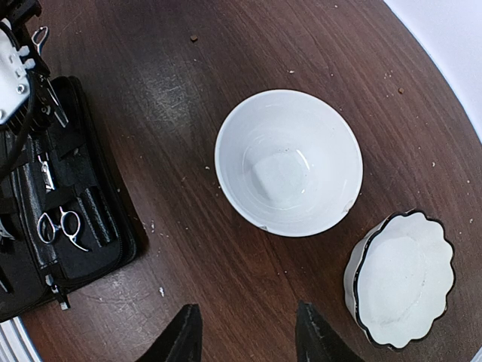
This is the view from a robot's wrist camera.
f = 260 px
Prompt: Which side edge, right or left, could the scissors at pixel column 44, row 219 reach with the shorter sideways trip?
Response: left

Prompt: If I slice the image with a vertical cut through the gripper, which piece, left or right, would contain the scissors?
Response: left

